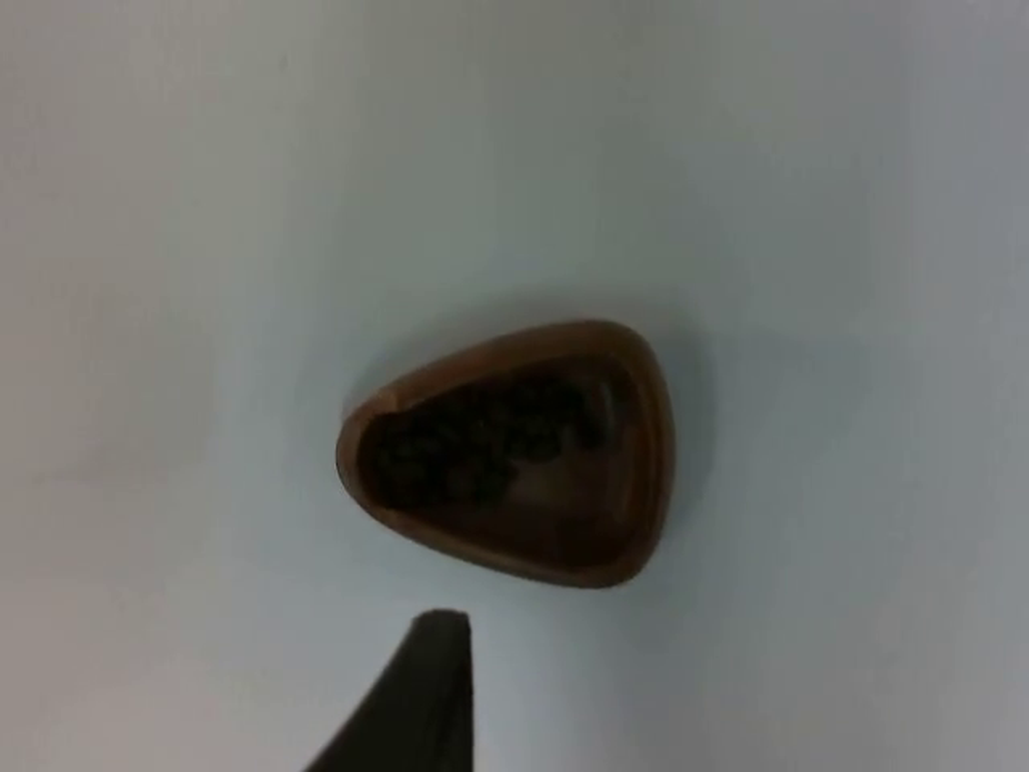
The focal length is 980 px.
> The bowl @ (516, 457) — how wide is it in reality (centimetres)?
roughly 6.9 centimetres
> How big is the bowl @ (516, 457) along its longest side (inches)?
I'd guess 3.8 inches.
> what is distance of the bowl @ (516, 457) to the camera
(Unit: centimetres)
That's 29.6 centimetres.
